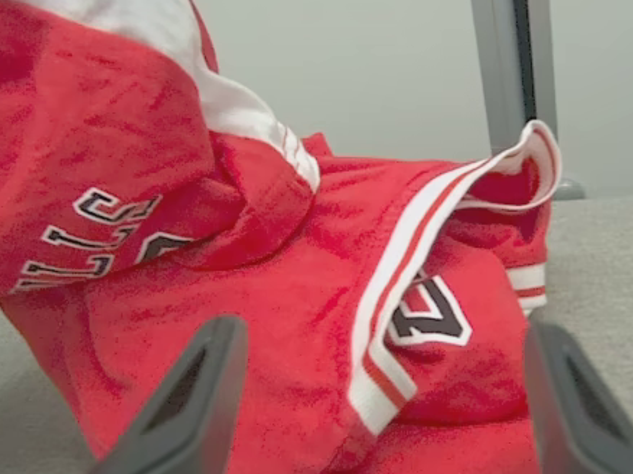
How far is pixel (405, 265) located from pixel (319, 120)?
[A] 282.7 cm [B] 54.6 cm [C] 163.4 cm [D] 94.4 cm
Answer:
[B] 54.6 cm
How far is pixel (557, 123) located from pixel (49, 408)?
[A] 31.9 cm [B] 52.1 cm
Answer:
[B] 52.1 cm
How far is pixel (159, 441) located from pixel (629, 324)?
[A] 23.7 cm [B] 49.6 cm
Answer:
[A] 23.7 cm
